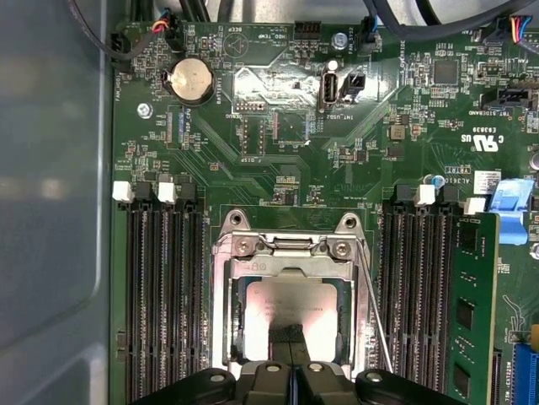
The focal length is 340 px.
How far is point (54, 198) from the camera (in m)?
0.128
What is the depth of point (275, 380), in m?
0.101
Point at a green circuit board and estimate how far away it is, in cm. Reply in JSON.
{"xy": [258, 149], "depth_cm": 16.3}
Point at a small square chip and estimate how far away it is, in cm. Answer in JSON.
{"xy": [446, 69], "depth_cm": 16.0}
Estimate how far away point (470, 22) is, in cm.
15.1
